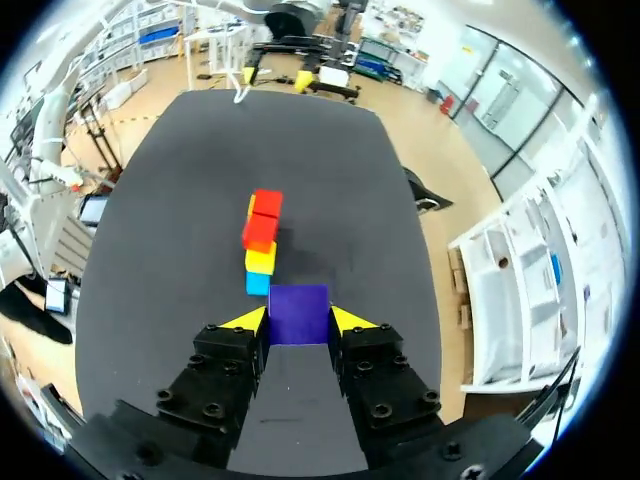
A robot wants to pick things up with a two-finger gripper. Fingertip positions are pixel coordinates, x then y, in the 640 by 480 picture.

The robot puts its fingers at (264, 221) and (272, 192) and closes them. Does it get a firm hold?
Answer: No

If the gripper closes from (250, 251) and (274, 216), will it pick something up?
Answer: No

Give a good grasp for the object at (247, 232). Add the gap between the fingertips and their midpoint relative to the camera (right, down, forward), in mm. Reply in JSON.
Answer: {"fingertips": [[240, 230], [285, 235]], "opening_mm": 52, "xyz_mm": [-50, 0, 236]}

